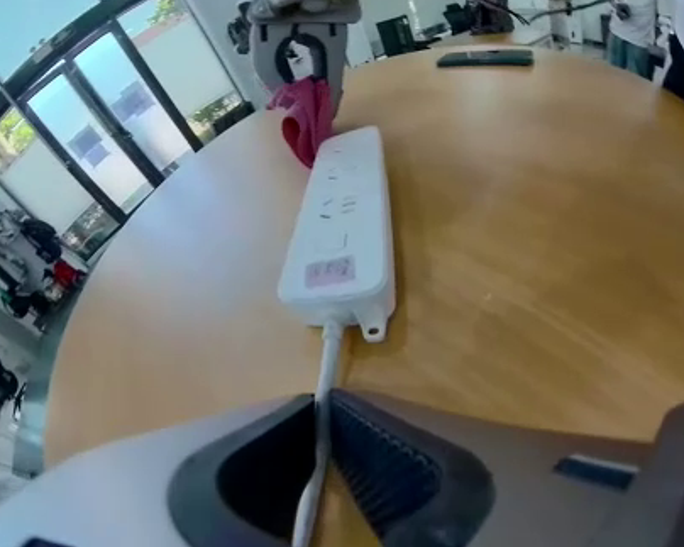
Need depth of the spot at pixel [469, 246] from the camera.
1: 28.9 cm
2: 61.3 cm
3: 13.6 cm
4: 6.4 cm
3: 13.6 cm
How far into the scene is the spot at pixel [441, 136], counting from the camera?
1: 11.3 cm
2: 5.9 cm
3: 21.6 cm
3: 21.6 cm
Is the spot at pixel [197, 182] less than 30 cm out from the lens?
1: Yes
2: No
2: No
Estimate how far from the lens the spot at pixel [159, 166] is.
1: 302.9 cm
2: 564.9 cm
1: 302.9 cm
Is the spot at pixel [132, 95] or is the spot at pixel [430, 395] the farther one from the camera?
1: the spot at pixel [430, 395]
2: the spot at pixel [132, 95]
2: the spot at pixel [132, 95]
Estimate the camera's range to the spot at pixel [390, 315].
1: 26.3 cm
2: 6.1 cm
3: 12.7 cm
3: 12.7 cm
